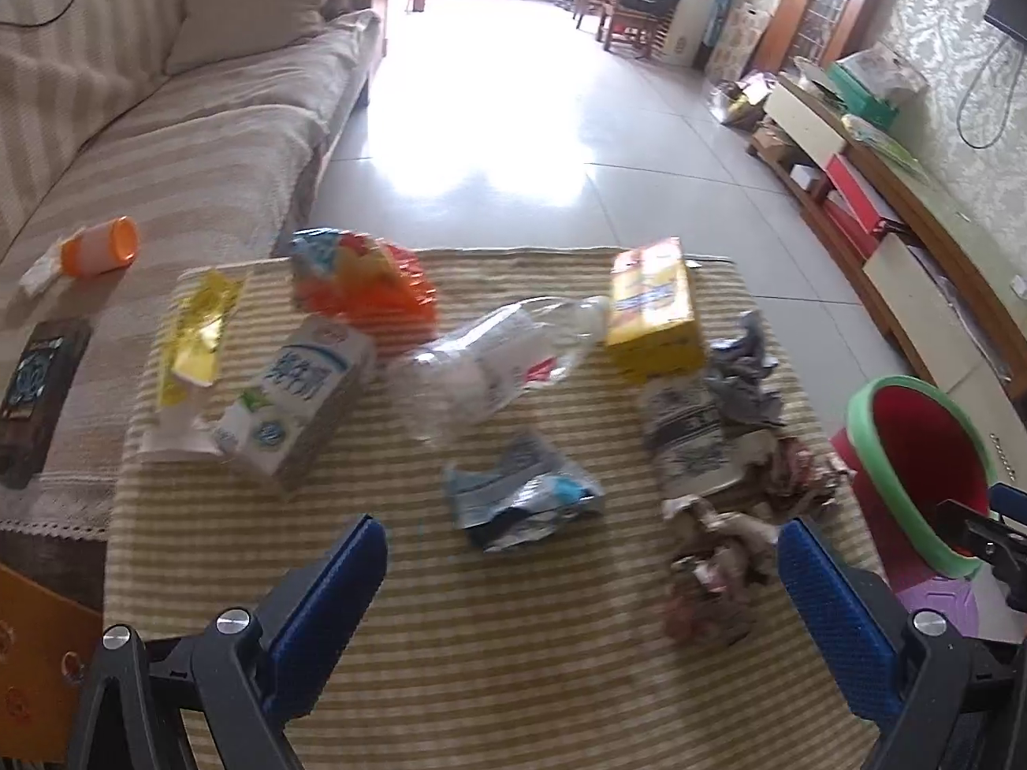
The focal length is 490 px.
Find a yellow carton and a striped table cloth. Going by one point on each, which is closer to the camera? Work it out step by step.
Yellow carton: at (654, 330), depth ≈ 29.2 cm
Striped table cloth: at (510, 718), depth ≈ 20.8 cm
Comparison: 20.8 < 29.2
Closer to the camera: striped table cloth
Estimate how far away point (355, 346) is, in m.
0.28
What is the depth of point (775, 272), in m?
1.32
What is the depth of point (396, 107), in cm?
146.9
